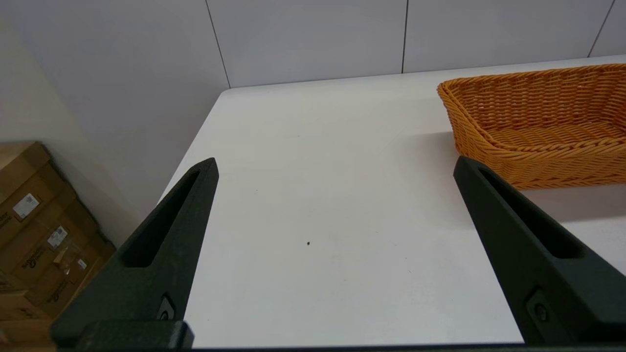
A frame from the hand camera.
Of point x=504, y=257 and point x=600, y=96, point x=504, y=257 is higher.
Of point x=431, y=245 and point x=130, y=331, point x=130, y=331 is higher.
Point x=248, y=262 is 0 millimetres above the table.
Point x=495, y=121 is 26 millimetres above the table.
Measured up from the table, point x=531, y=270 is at 222 millimetres.
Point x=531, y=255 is 224 millimetres above the table.
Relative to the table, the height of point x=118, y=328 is 239 millimetres.
